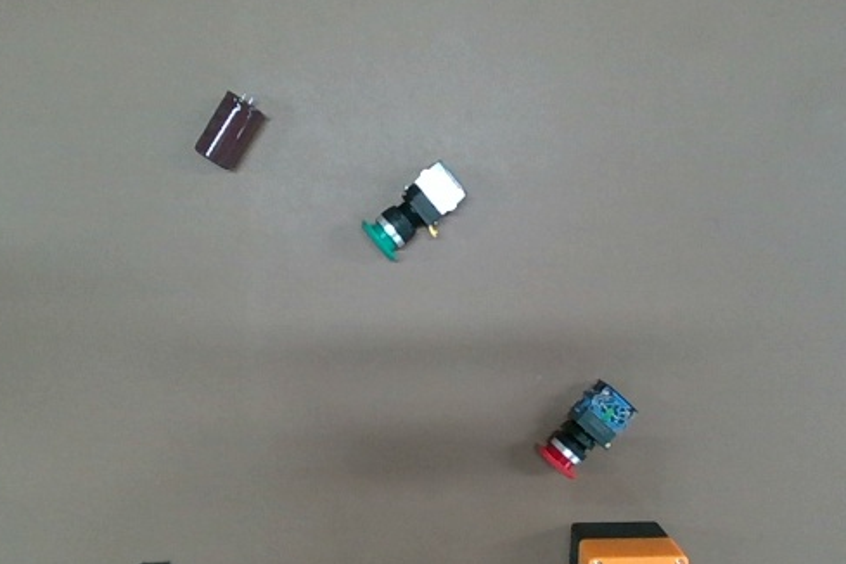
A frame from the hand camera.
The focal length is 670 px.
**quick one: does the dark cylinder move right or left to get to the red-capped button at <582, 431>?**
right

**Does the dark cylinder come in wider than 7 cm? (Y/N)**
N

**the move from the green-capped button at <414, 213> to the dark cylinder at <230, 128> in camera left/right, up/down, forward/back?**
left: 13.6 cm, up: 6.1 cm and back: 1.3 cm

**Which way, up or down in the image, would the dark cylinder have to slide to end up at the red-capped button at <582, 431>?**
down

